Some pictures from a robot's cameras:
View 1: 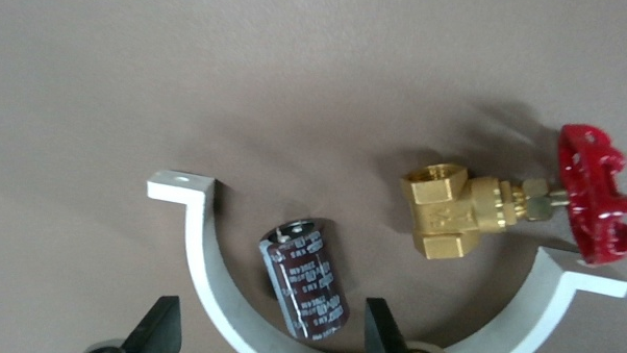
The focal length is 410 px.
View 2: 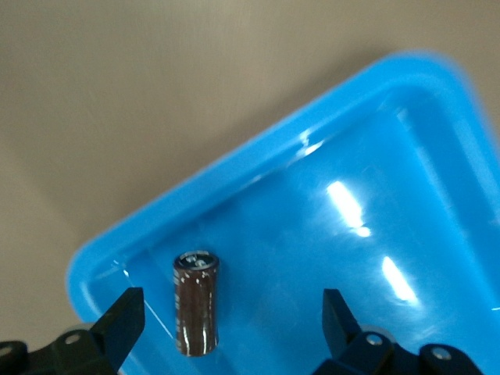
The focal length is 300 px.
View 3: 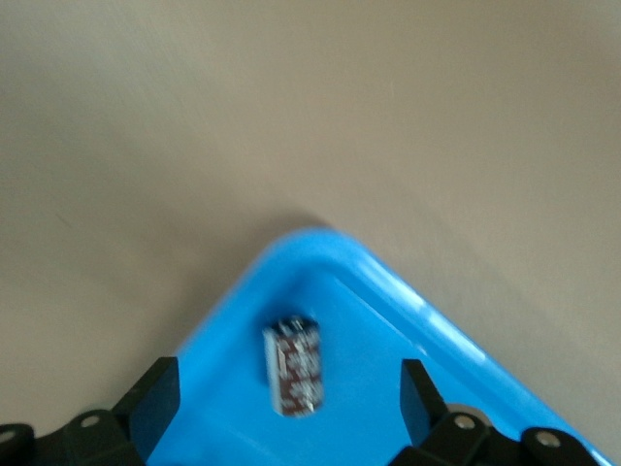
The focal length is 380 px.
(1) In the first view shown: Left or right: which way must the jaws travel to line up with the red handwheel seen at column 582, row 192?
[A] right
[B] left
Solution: [A] right
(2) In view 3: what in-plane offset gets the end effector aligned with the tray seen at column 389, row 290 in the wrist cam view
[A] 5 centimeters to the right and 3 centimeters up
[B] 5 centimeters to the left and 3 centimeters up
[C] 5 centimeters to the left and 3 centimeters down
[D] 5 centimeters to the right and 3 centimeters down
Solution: [A] 5 centimeters to the right and 3 centimeters up
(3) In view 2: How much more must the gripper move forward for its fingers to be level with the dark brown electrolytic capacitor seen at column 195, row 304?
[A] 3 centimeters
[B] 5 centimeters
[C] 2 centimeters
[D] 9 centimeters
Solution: [C] 2 centimeters
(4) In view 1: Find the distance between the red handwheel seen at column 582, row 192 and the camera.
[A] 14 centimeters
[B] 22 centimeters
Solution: [A] 14 centimeters
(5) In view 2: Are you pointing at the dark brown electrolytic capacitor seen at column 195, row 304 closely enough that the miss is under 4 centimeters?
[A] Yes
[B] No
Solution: [A] Yes
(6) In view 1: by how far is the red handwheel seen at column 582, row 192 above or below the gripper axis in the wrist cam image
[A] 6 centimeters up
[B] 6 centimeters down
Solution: [A] 6 centimeters up
